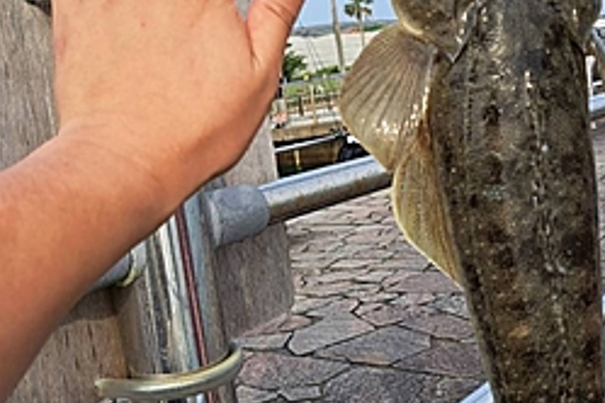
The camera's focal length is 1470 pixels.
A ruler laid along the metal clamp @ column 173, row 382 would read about 10.9 centimeters.
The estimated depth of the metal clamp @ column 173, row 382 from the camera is 113.2 centimeters.
